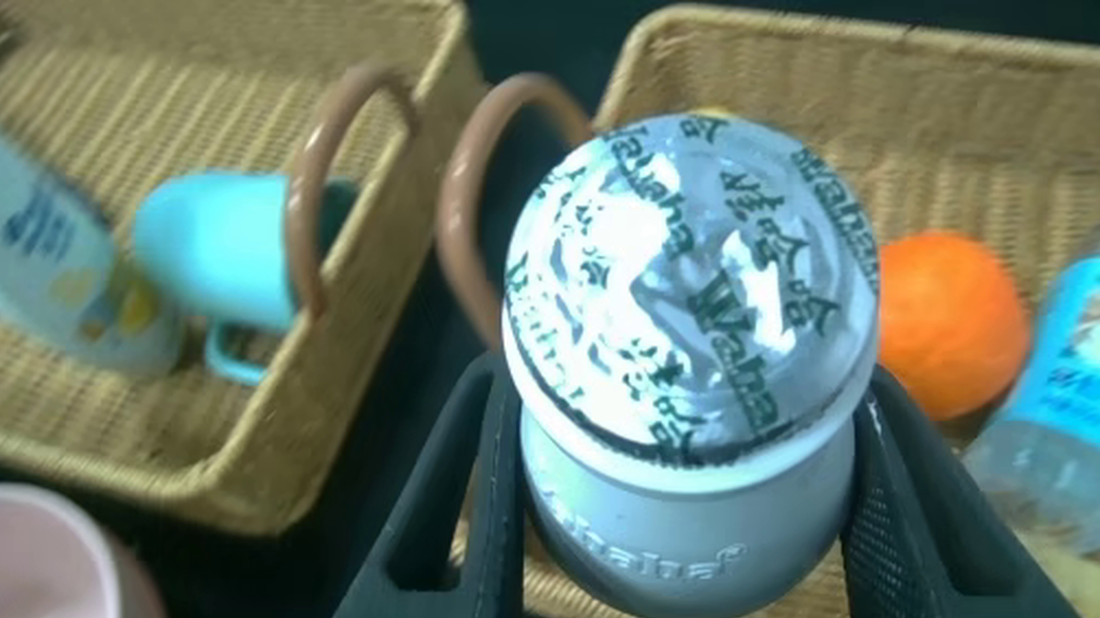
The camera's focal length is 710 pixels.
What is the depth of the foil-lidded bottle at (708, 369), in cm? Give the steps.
Actual size ≈ 3.7 cm
Opposite edges: (509, 362), (868, 376)
Size in the image = √((868 - 509)² + (376 - 362)²) = 359 px
Depth = focal length × actual size / size in the image = 710 × 3.7 / 359 = 7.3 cm
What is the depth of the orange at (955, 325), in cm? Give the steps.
Actual size ≈ 7.2 cm
Opposite edges: (955, 233), (955, 415)
Size in the image = 415 - 233 = 182 px
Depth = focal length × actual size / size in the image = 710 × 7.2 / 182 = 28.1 cm
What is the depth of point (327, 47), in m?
0.44
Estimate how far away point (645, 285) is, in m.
0.07
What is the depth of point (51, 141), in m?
0.47
